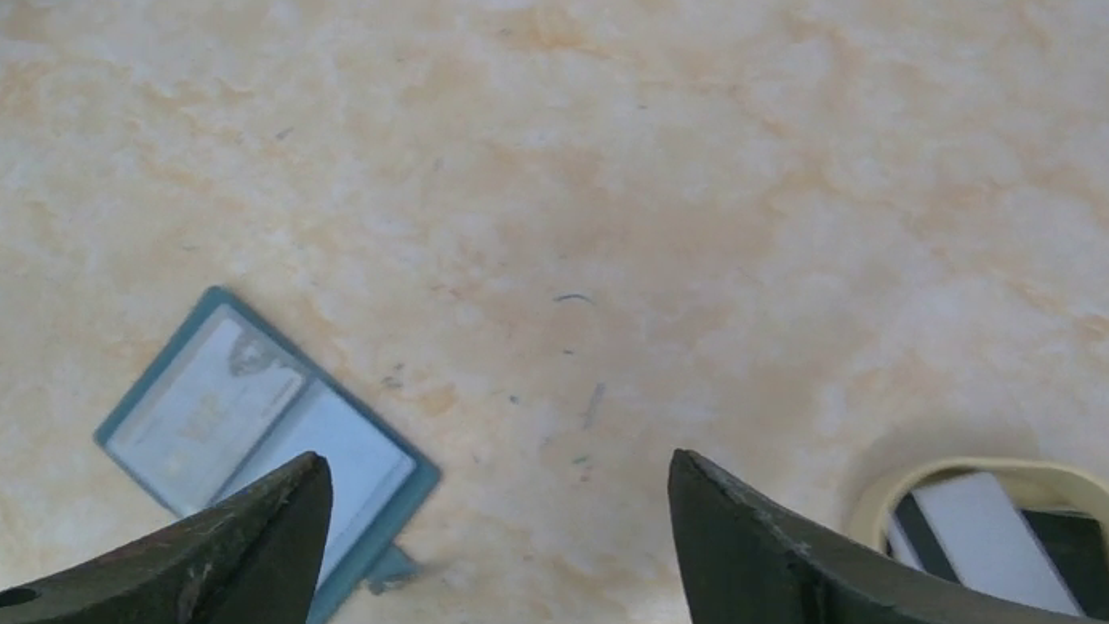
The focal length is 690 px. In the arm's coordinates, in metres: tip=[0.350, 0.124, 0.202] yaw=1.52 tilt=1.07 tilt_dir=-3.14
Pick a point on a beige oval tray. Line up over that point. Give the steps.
Beige oval tray: at (1047, 487)
Spot straight below the gripper: (543, 490)
Gap right in the image ~ 0.207 m
Gap up in the image ~ 0.000 m
Image right, in the arm's axes = (cos(yaw), sin(yaw)) = (cos(1.52), sin(1.52)) = (0.051, 0.999)
Image up, in the arm's axes = (-sin(yaw), cos(yaw)) = (-0.999, 0.051)
Move = gap right * image right + gap up * image up = 0.207 * (0.051, 0.999) + 0.000 * (-0.999, 0.051) = (0.011, 0.207) m
Target = tip + move = (0.350, 0.124) + (0.011, 0.207) = (0.361, 0.331) m
Distance to move = sqrt(0.011**2 + 0.207**2) = 0.207 m
Already lined up (within 0.02 m)? 0.207 >= 0.02, so no
